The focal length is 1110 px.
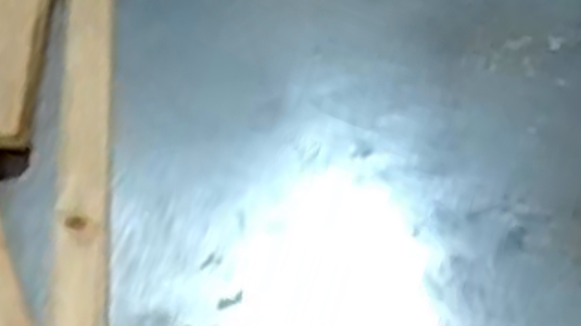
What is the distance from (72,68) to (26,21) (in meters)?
0.075

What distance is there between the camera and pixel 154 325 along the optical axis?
75.3 centimetres

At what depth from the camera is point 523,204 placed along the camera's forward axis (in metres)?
0.811

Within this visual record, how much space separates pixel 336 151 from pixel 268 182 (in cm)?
6.2

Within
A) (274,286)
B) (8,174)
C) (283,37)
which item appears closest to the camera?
(274,286)

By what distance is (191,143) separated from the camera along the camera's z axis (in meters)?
0.866

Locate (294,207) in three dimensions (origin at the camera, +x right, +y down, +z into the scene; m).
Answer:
(0.003, 0.033, 0.822)

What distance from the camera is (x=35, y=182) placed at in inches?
33.20

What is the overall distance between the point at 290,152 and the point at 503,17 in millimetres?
237

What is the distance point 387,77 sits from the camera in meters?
0.910

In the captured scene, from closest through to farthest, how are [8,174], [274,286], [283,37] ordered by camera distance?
[274,286]
[8,174]
[283,37]

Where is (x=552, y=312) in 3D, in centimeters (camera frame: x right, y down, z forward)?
(17.0, 9.7, 73.3)

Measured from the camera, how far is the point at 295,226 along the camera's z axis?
80.9 centimetres

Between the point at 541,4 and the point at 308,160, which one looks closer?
the point at 308,160

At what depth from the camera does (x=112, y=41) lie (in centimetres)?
96.0

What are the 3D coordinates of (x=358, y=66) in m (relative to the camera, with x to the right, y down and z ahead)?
(0.055, -0.079, 0.913)

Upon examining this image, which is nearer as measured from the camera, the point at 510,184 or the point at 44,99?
the point at 510,184

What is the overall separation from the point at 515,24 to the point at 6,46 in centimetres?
43.4

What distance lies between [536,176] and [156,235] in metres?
0.283

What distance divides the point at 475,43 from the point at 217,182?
0.262 meters

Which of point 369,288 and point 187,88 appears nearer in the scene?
point 369,288

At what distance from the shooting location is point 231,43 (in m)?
0.934

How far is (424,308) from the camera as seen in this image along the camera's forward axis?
752 mm
